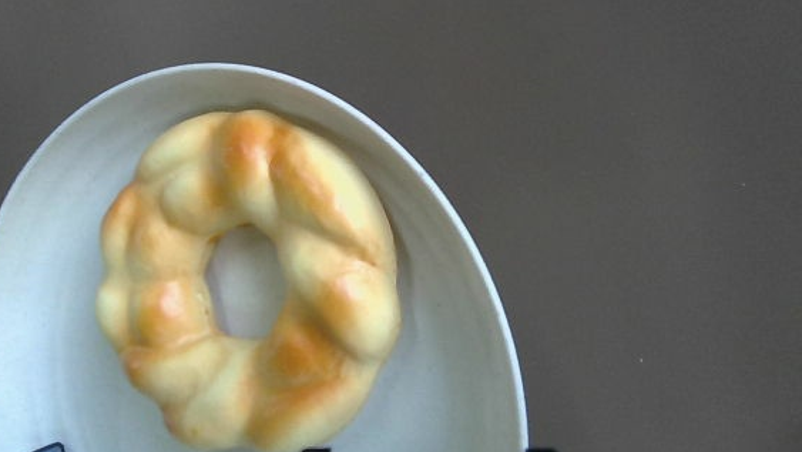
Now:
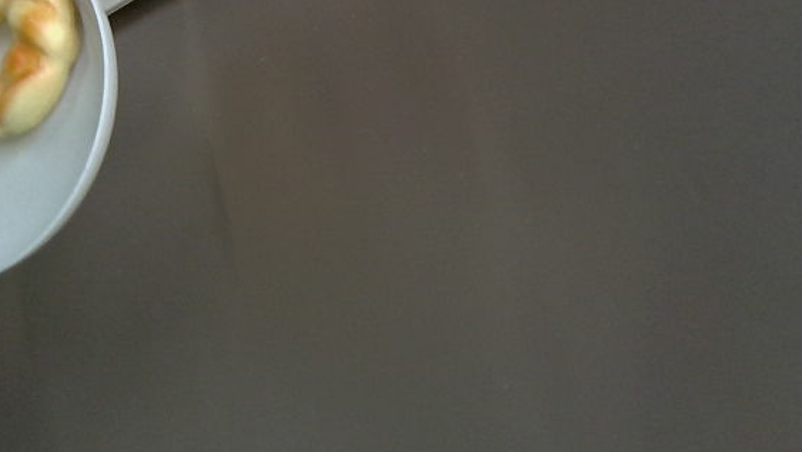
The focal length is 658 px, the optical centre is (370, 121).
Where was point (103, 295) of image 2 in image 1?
hidden
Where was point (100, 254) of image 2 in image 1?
hidden
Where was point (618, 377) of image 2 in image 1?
out of view
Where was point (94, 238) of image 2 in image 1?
hidden
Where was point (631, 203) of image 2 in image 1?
out of view
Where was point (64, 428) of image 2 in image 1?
hidden
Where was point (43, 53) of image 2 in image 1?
moved
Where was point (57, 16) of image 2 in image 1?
moved
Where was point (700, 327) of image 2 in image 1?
out of view
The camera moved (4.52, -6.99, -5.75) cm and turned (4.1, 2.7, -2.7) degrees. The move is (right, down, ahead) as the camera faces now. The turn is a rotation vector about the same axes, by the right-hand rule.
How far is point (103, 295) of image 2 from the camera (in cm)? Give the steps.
Match in image 1: hidden, so can't triangulate
Depth ≈ 49.5 cm
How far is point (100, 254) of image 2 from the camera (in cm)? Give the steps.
Match in image 1: hidden, so can't triangulate
Depth ≈ 49.8 cm
